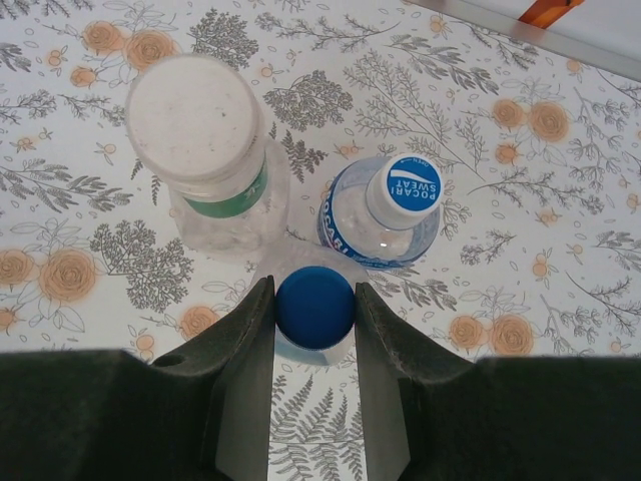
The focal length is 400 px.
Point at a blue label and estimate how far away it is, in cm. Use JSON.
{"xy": [413, 177], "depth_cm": 17.1}
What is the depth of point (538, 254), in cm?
34.5
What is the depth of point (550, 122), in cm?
36.5
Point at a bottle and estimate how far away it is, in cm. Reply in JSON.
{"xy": [379, 214], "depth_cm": 18.2}
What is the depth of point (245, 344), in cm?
8.6
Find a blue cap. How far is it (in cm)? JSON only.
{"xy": [314, 298], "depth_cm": 13.3}
